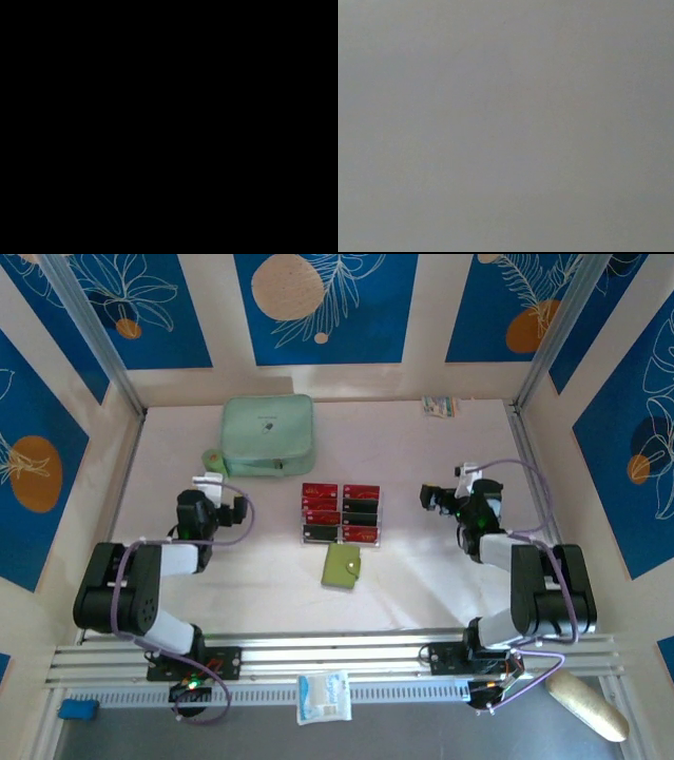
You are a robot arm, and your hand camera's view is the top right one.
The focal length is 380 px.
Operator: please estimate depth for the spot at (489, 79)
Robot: About 11.2in
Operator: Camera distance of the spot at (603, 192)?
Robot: About 8.1in
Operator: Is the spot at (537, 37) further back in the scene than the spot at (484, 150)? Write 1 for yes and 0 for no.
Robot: 1
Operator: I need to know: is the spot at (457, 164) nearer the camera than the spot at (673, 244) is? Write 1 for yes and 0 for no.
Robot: 0
